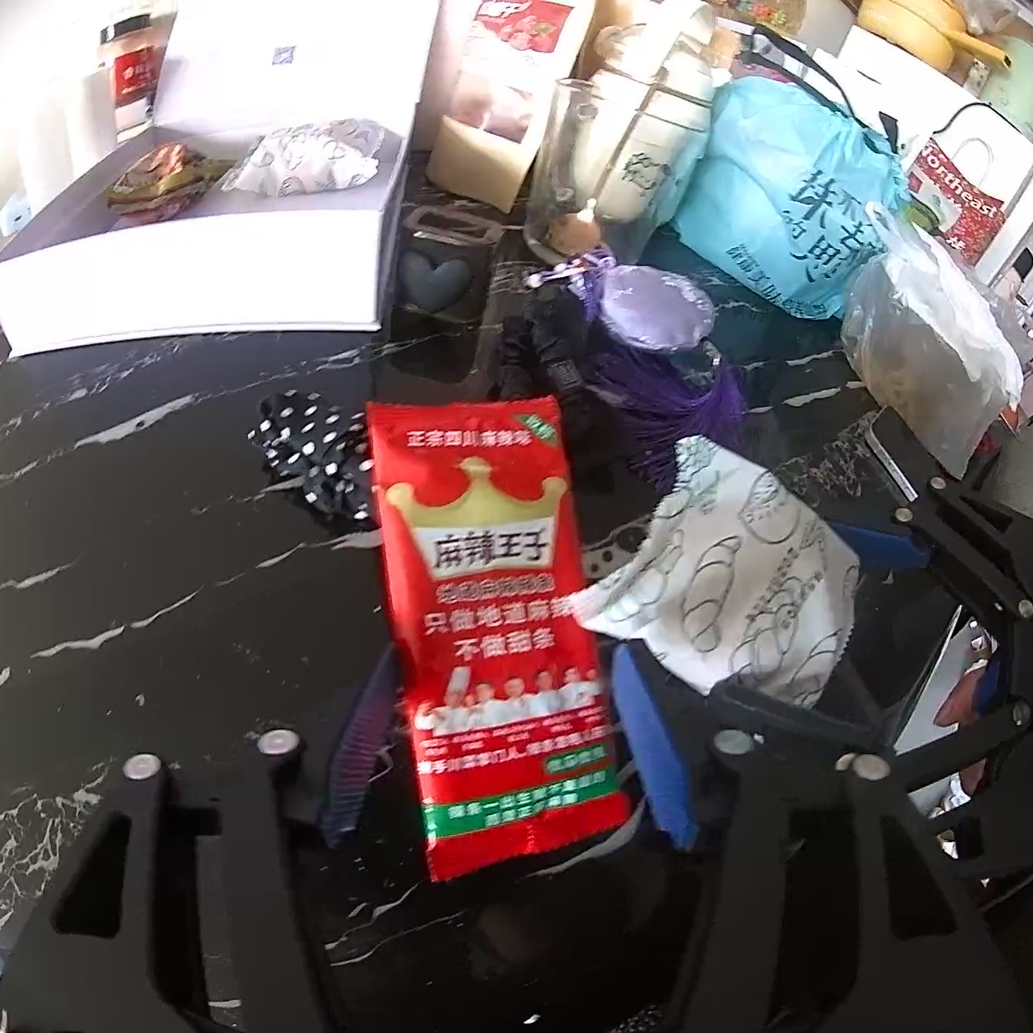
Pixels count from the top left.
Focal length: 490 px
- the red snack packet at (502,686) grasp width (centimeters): 4.7
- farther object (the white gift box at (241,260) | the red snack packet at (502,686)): white gift box
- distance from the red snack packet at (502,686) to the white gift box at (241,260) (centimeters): 18.6
